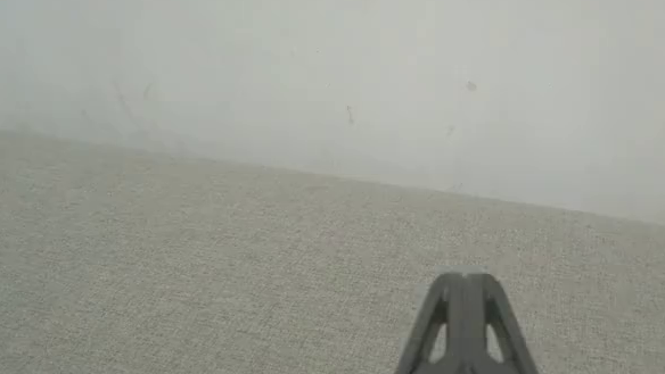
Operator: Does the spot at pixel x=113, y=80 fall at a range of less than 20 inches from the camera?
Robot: No
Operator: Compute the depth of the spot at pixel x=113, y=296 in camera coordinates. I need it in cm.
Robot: Approximately 34.2 centimeters.
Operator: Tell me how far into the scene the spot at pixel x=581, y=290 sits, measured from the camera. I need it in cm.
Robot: 31.4 centimeters.
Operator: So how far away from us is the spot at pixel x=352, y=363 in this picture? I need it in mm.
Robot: Its depth is about 278 millimeters.
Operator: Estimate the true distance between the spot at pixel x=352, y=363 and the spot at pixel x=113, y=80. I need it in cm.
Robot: approx 52.9 centimeters
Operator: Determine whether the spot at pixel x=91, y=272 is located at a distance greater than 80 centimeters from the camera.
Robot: No
